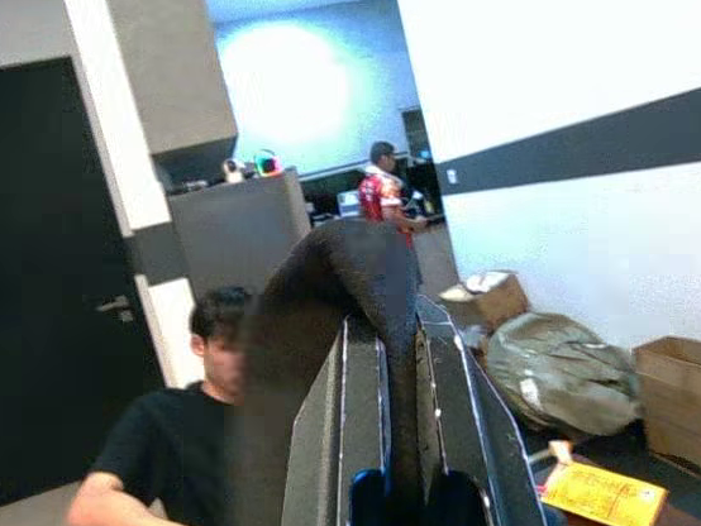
Distance of the point at [466, 429] from the lens? Roughly is fine. Say it as you would aloud.
Answer:
seven centimetres
I'd like the distance from the camera to the point at [266, 390]. Roughly is fine. Say it as you would aloud.
Answer:
twelve centimetres
Order the point at [362, 465] and the point at [160, 487] by distance to the camera: which is closest?
Answer:
the point at [362, 465]
Say whether the point at [377, 277] is located less than 7 centimetres from the camera that shot this.
Answer:
no
Guess how far the point at [408, 348] is from the lens. Roughly is fine. Say it as you would aloud.
Answer:
eight centimetres
Find the depth of the point at [473, 387]. Roughly is fine. Say it as you would aloud.
Answer:
eight centimetres
